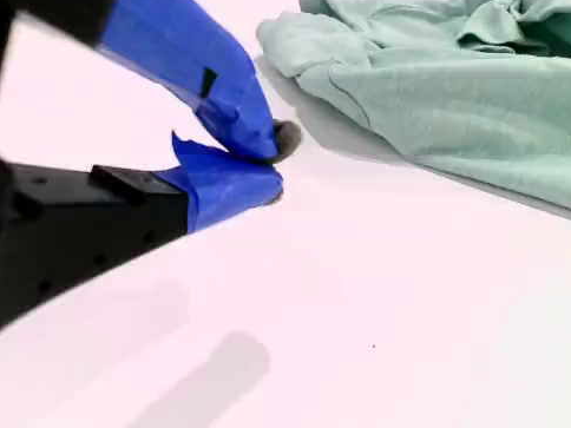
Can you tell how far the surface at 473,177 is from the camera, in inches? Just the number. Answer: 4.9
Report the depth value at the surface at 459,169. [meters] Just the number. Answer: 0.126
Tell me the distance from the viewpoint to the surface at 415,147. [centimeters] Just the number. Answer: 13.1
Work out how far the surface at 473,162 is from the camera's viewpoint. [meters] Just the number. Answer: 0.124
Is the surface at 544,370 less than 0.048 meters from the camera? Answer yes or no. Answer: No
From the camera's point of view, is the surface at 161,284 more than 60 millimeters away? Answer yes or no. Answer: Yes
